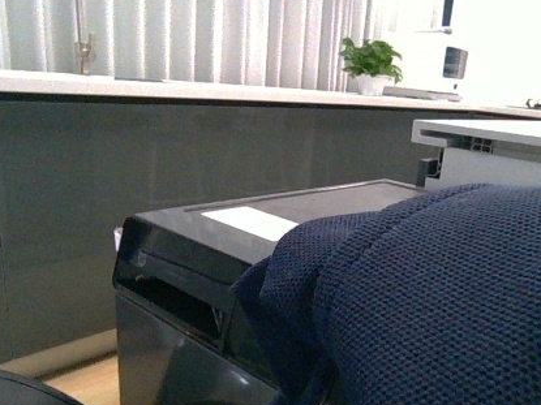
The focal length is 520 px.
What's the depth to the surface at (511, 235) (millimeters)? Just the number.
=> 71
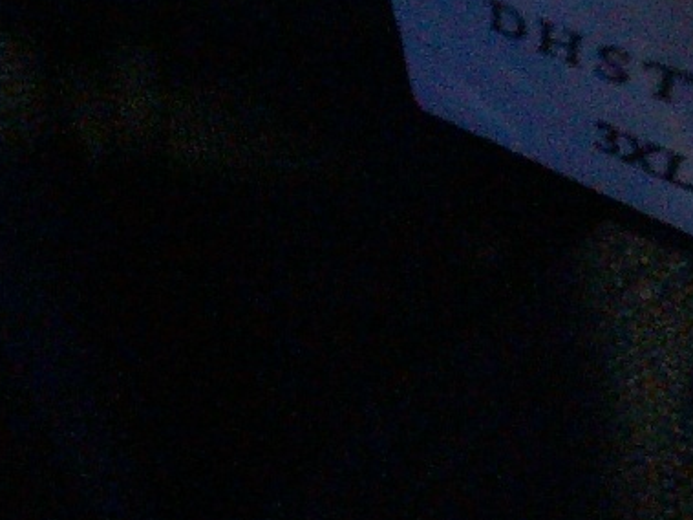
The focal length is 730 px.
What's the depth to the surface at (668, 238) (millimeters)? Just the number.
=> 68
